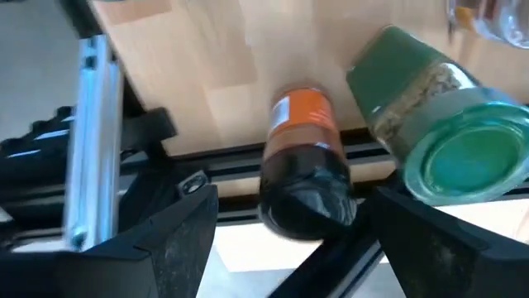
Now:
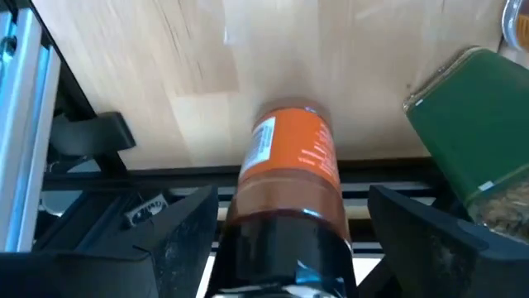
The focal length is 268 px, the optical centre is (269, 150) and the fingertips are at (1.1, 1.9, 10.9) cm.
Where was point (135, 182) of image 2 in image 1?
[178, 164]
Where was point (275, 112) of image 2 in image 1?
[288, 92]
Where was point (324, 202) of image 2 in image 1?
[327, 140]
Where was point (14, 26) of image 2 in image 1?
[92, 49]
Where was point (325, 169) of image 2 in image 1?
[327, 123]
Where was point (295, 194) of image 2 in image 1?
[307, 136]
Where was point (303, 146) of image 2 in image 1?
[311, 110]
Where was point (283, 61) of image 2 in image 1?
[289, 56]
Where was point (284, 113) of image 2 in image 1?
[295, 92]
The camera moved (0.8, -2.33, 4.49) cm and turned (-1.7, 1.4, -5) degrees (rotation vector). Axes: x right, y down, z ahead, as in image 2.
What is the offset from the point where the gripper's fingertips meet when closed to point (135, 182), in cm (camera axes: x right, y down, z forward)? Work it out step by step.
Match in image 1: (178, 164)
Lens distortion: small
Without the rotation = (178, 164) rotated by (1.7, -1.4, 5) degrees = (170, 148)
Shift in x = 170 - 135 = 35 px
Pixels from centre = 170 - 269 = -99 px
Depth = (focal length × move right - pixels from centre × move ahead) / shift = (268 × 0.8 - (-99) × 4.49) / 35 = (214.4 - (-444.51)) / 35 = 658.91 / 35 = 18.8 cm
Right of the camera = (x - centre x) × depth / focal length = (135 - 269) × 18.8 / 268 = -9.4 cm
Down from the camera = (y - centre y) × depth / focal length = (182 - 150) × 18.8 / 268 = 2.2 cm
From the fingertips = (right, down, depth) - fingertips = (-9.4, 2.2, 18.8) - (1.1, 1.9, 10.9) = (-10.5, 0.3, 7.9) cm
Between the fingers? no
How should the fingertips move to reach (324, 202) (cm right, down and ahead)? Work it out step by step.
Match in image 1: (327, 140)
Lens distortion: small
Without the rotation = (327, 140) rotated by (1.7, -1.4, 5) degrees = (321, 137)
Shift in y = 137 - 202 = -65 px
Pixels from centre = 137 - 150 = -13 px
Depth = (focal length × move down - pixels from centre × move ahead) / shift = (268 × (-2.33) - (-13) × 4.49) / (-65) = (-624.44 - (-58.37)) / (-65) = -566.07 / (-65) = 8.7 cm
Right of the camera = (x - centre x) × depth / focal length = (324 - 269) × 8.7 / 268 = 1.8 cm
Down from the camera = (y - centre y) × depth / focal length = (202 - 150) × 8.7 / 268 = 1.7 cm
From the fingertips = (right, down, depth) - fingertips = (1.8, 1.7, 8.7) - (1.1, 1.9, 10.9) = (0.7, -0.2, -2.2) cm
Between the fingers? yes
